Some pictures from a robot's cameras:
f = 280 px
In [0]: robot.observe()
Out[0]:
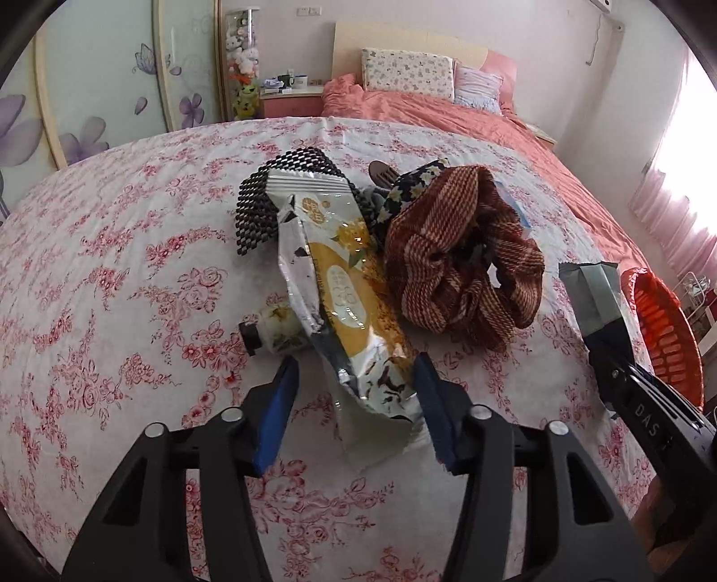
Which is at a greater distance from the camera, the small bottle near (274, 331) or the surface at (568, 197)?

That's the surface at (568, 197).

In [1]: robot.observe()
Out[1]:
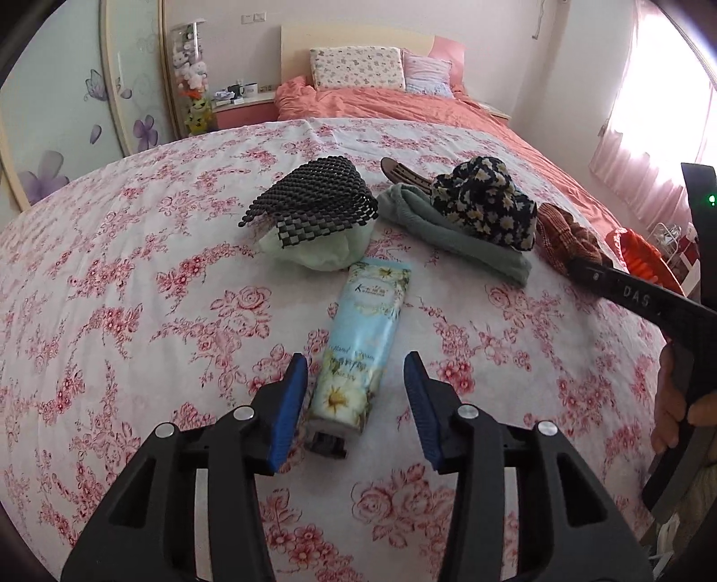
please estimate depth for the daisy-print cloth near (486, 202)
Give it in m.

Maybe 0.149 m.

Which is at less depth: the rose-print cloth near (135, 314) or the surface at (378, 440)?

The nearer one is the surface at (378, 440).

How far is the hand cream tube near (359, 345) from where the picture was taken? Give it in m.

Approximately 0.119 m.

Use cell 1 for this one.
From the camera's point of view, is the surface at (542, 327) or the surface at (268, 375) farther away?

That would be the surface at (542, 327).

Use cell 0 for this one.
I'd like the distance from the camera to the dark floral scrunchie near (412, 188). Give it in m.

I'd say 0.137 m.

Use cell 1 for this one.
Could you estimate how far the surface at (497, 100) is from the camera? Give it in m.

It's about 2.084 m away.

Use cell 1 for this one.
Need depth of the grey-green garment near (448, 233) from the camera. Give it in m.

Somewhere near 0.170 m.

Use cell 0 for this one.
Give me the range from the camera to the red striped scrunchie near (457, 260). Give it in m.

I'd estimate 0.128 m.

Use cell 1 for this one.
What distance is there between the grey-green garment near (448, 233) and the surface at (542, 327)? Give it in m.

The distance is about 0.090 m.

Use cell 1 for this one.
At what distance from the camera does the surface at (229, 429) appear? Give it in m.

Depth: 0.066 m.

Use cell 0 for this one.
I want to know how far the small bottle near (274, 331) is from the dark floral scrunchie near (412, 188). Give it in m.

Looks like 0.101 m.

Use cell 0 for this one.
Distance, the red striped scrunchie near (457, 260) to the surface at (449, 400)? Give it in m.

Roughly 0.072 m in a straight line.

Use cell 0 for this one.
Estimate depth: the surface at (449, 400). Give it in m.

Roughly 0.081 m from the viewpoint.

